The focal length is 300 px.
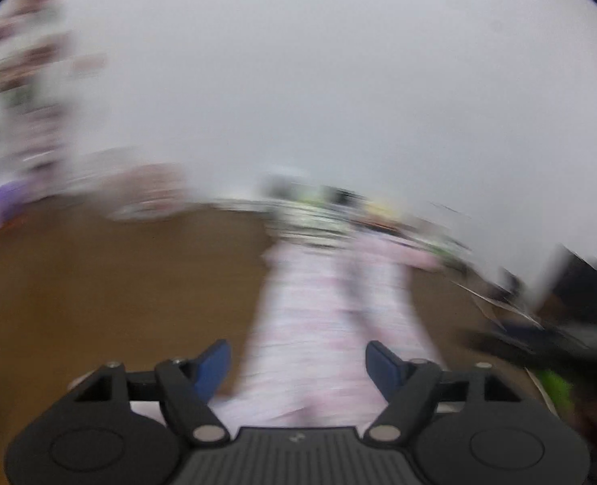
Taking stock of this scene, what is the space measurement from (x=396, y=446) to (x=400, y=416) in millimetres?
12

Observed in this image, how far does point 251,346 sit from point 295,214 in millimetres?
353

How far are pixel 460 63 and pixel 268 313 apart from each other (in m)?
0.877

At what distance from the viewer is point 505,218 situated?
36.37 inches

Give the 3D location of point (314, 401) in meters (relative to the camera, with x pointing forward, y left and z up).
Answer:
(0.257, -0.016, -0.151)

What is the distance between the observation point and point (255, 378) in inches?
10.71

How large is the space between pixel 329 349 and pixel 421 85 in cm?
75.1

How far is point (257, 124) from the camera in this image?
706 mm

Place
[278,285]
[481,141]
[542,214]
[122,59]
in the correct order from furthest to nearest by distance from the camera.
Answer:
1. [542,214]
2. [481,141]
3. [122,59]
4. [278,285]

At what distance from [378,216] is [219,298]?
1.757 ft

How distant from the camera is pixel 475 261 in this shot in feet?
2.536

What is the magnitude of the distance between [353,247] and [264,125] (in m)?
0.377

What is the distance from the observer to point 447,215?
34.88 inches

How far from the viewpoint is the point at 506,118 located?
0.764m

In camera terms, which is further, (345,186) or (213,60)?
(345,186)

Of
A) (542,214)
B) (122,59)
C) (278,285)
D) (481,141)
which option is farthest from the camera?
(542,214)

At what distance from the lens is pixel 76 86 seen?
1.838ft

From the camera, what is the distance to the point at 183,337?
11.85 inches

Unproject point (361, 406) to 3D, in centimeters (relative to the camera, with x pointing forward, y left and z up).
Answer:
(26.1, -6.4, -16.2)

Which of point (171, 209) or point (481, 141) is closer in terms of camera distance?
point (171, 209)

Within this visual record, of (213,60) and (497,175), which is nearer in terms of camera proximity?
(213,60)

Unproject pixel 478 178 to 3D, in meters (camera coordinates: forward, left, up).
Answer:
(0.846, -0.589, 0.227)

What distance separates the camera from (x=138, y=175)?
544 mm
